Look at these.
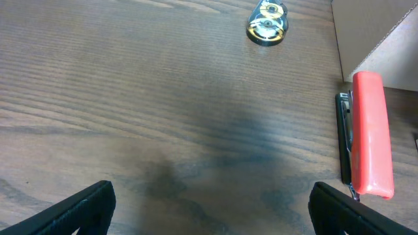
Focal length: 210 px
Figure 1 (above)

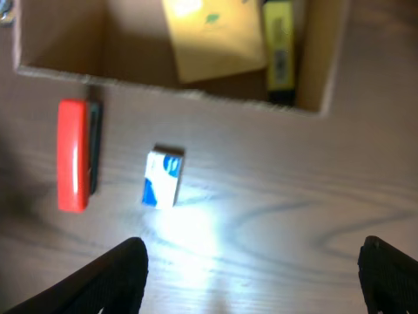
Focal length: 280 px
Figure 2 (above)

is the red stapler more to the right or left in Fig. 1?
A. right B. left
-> A
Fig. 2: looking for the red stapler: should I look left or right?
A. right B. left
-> B
